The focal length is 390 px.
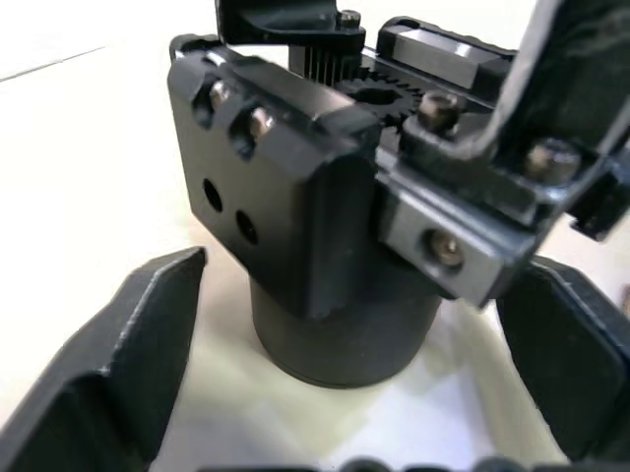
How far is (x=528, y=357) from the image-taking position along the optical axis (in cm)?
7.7

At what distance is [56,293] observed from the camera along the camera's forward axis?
105 millimetres

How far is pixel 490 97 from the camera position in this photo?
66mm

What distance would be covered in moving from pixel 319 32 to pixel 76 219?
0.098 meters

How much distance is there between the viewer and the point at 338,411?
0.089 meters

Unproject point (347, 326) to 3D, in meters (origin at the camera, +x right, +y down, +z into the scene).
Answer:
(0.007, 0.018, 0.076)

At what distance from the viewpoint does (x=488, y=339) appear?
103 millimetres

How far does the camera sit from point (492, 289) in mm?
51

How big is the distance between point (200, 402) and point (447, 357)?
62 millimetres

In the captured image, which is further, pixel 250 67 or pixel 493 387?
pixel 493 387

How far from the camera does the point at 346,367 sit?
0.085m

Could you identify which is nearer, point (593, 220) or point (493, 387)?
point (593, 220)

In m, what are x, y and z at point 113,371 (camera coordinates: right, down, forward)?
(-0.030, 0.020, 0.056)

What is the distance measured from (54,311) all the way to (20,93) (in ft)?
0.442

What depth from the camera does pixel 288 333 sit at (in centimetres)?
8.2

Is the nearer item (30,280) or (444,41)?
(444,41)

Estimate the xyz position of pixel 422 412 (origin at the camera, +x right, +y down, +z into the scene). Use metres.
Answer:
(0.025, 0.041, 0.088)

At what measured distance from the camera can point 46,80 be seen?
0.190m

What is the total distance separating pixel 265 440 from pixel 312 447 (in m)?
0.010

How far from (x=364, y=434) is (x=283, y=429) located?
0.018 meters

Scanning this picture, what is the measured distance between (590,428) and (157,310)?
7.5cm
